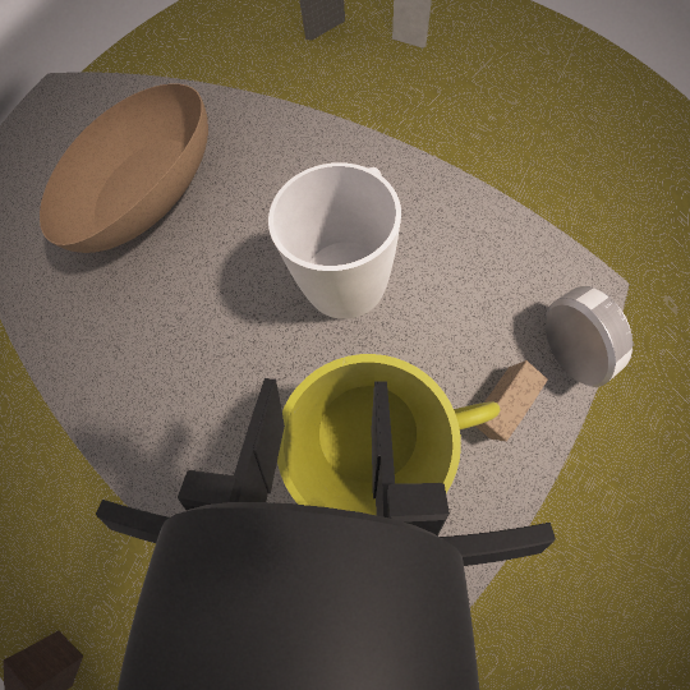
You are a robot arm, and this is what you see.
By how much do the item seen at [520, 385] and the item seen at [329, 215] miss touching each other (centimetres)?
about 12.7 centimetres
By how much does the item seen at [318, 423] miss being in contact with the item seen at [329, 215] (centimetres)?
about 5.1 centimetres
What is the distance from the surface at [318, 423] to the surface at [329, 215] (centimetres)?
about 17.2 centimetres
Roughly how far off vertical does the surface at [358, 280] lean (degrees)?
about 0 deg
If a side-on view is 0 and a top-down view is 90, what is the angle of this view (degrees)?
about 77 deg
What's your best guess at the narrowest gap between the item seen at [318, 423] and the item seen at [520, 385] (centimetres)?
about 1.0 centimetres
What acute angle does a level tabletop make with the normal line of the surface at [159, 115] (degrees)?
about 34 deg
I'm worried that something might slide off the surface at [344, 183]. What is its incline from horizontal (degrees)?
about 90 deg
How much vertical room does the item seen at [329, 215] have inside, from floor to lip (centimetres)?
about 10.3 centimetres
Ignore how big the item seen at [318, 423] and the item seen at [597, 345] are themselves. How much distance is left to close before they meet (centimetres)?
about 10.1 centimetres
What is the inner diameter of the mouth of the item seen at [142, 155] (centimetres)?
about 24.2 centimetres
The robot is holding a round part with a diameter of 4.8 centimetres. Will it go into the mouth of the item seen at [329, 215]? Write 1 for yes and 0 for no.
1
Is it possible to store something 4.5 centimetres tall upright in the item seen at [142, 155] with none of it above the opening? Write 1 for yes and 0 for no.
1
